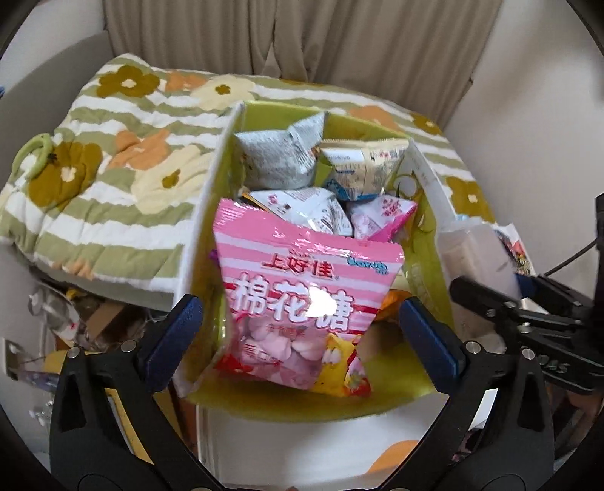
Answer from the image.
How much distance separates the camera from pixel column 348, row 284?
4.3 in
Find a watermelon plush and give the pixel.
no watermelon plush visible
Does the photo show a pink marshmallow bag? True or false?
true
